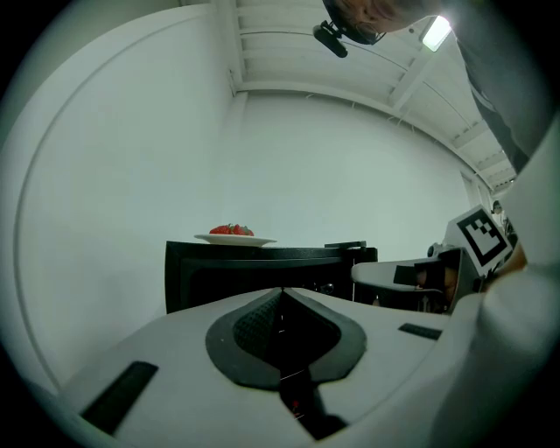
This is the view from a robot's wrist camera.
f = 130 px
Input: From the camera's point of view, is the strawberry plate at (232, 238) or the spot at (175, 128) farther away?
Output: The spot at (175, 128)
Input: distance camera the spot at (338, 129)
Report lengths in cm.
Output: 117.1 centimetres
Input: Checking: how far is the spot at (302, 191) from my camera right now? Report lengths in cm.
Output: 103.4 centimetres
